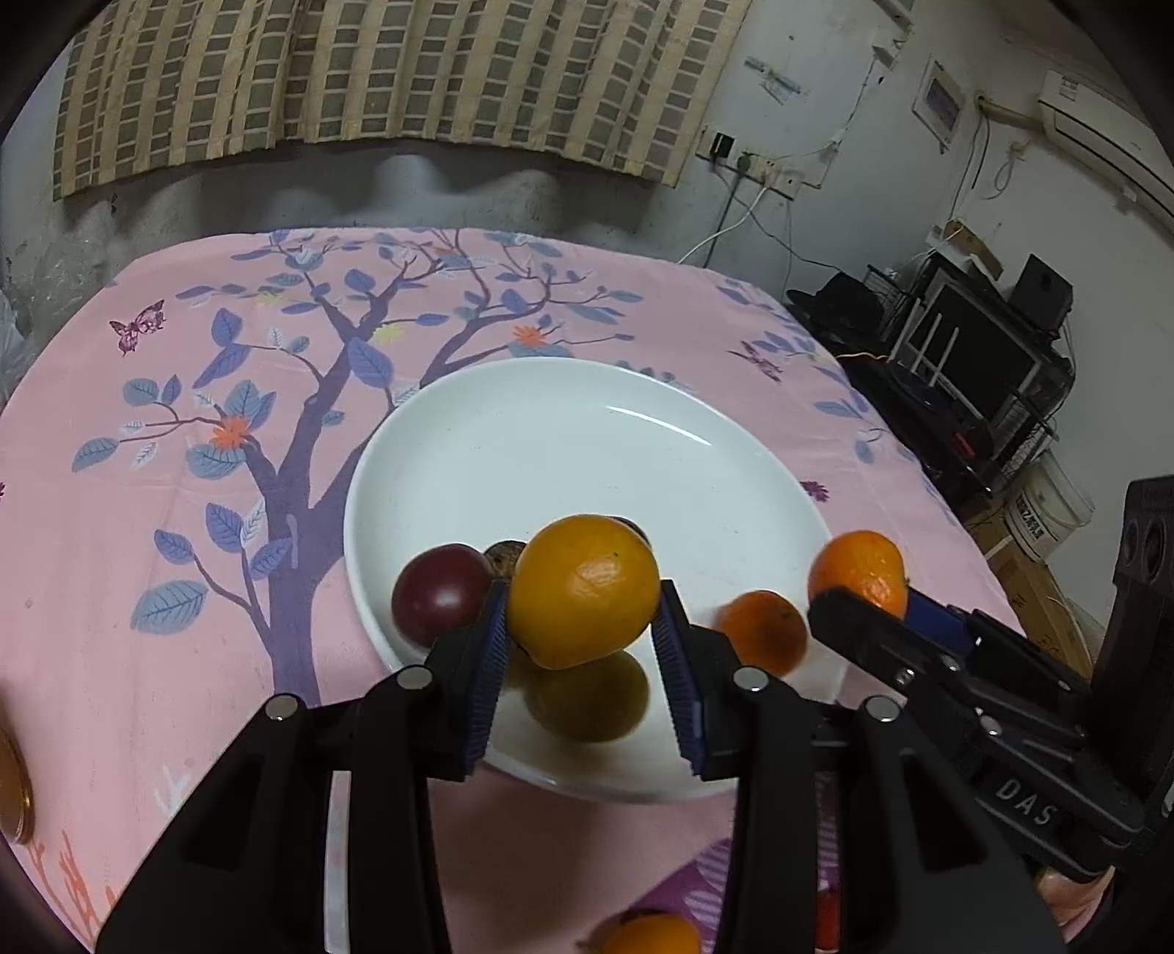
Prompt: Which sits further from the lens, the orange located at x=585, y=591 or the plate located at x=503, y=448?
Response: It would be the plate.

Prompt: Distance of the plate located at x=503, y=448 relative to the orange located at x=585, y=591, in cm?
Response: Around 16.0 cm, point to point.

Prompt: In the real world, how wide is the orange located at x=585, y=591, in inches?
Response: My estimate is 1.6 in.

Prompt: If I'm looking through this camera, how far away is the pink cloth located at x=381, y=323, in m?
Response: Somewhere near 0.300 m.

